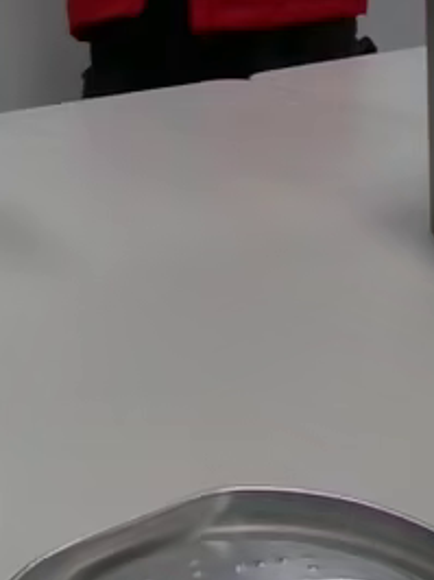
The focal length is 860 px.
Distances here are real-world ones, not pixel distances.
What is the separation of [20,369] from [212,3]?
2.621ft

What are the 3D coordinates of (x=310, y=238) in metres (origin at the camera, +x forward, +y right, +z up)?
(0.497, 0.052, 0.027)

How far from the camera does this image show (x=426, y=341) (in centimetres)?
36.5

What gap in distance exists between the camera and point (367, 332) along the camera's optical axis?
377 millimetres

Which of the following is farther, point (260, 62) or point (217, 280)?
point (260, 62)

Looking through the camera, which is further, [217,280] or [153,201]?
[153,201]

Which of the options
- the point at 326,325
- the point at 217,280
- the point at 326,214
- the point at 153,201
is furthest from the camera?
the point at 153,201

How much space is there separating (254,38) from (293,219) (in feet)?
2.075

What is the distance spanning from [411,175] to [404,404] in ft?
1.038

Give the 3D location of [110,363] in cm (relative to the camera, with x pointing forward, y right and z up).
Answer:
(35.9, -4.5, -3.1)

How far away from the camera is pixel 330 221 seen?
0.524m

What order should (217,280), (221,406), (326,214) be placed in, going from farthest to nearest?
(326,214) > (217,280) > (221,406)

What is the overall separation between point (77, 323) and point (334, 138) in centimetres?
37.3

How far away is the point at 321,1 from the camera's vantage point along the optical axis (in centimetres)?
109.4

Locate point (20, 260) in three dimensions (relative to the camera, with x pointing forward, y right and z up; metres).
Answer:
(0.485, -0.110, 0.016)

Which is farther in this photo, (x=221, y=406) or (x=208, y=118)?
(x=208, y=118)

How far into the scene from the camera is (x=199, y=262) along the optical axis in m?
0.468

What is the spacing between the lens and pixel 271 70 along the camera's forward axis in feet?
3.370

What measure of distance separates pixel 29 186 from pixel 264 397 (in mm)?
363

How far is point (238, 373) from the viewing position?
34.6 cm

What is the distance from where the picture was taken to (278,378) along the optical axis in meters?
0.340

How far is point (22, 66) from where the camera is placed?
1202 mm

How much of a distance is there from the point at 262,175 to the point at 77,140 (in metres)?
0.209
